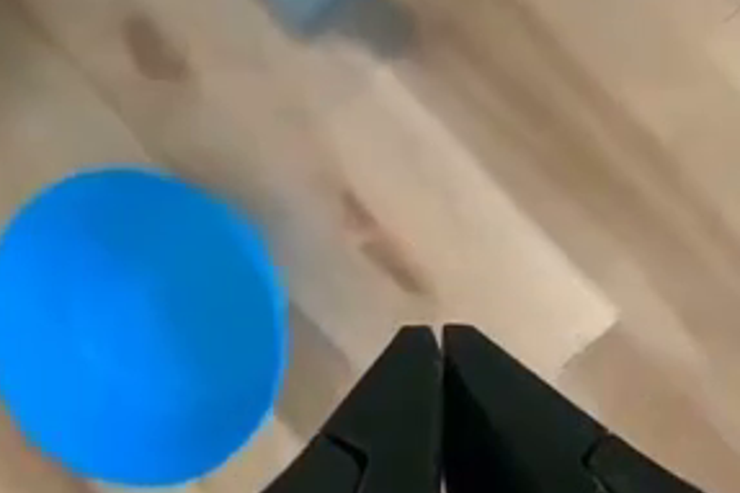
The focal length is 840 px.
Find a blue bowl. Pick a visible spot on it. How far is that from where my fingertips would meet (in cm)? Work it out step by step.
Where the fingertips would meet: pixel (441, 361), depth ≈ 10.9 cm
Blue bowl: pixel (135, 300), depth ≈ 33.3 cm
Ahead = object depth - fingertip depth = 33.3 - 10.9 = 22.4 cm
Right of the fingertips ≈ -10.0 cm
Down from the fingertips ≈ 1.4 cm
Straight-line distance = sqrt(ahead^2 + right^2 + down^2) = sqrt(22.4^2 + (-10.0)^2 + 1.4^2) = 24.6 cm
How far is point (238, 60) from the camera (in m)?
0.333
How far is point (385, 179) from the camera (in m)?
0.326
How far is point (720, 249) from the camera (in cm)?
30.3
